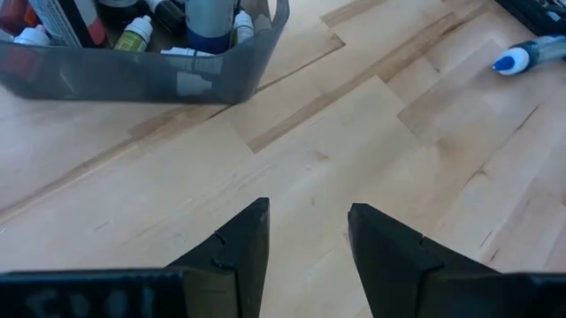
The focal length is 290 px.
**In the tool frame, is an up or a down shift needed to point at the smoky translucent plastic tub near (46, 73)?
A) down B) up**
B

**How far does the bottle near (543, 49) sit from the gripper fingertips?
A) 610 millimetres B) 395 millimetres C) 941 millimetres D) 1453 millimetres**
B

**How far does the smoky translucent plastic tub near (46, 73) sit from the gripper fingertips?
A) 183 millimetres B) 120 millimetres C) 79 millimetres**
A

